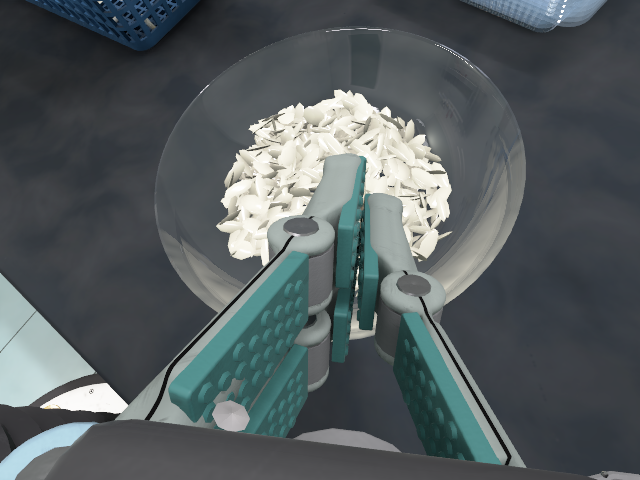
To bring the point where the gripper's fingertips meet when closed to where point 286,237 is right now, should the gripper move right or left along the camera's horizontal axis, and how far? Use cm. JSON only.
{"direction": "left", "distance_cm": 2.0}

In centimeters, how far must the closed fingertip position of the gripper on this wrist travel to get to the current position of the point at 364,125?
14.0

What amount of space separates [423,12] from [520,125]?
11.9 centimetres

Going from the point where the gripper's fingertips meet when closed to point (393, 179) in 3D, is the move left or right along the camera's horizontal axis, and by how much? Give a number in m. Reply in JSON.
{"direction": "right", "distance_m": 0.029}

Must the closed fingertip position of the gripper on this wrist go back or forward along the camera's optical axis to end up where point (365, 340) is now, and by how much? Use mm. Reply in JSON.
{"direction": "forward", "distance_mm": 81}

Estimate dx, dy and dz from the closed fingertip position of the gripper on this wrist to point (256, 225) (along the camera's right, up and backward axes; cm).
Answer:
(-4.8, 0.8, -10.1)

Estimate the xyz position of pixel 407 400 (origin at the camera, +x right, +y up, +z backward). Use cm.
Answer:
(1.8, -3.4, -8.7)

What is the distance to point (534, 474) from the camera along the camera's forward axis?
0.85 inches

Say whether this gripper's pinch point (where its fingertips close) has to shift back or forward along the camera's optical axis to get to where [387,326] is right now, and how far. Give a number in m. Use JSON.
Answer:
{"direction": "back", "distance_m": 0.037}

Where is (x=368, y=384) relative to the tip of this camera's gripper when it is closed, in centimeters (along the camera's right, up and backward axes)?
(1.1, -7.1, -7.1)

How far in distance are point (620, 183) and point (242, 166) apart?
0.683 feet

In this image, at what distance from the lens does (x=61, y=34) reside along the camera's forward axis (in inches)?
14.42

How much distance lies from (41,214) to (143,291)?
10.5 cm

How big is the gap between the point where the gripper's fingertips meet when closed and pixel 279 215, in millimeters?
109

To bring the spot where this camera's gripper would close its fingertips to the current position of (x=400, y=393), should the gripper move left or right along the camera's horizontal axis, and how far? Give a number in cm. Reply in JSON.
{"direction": "right", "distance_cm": 2.6}

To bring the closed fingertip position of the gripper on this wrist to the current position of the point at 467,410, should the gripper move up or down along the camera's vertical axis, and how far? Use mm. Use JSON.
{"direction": "down", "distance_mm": 28}

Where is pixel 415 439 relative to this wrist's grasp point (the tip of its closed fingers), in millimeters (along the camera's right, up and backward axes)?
(31, -91, -58)

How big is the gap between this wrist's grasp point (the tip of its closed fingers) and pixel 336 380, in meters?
0.102

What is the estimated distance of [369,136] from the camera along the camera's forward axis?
9.74 inches

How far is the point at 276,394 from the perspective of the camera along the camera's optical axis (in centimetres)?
8.6
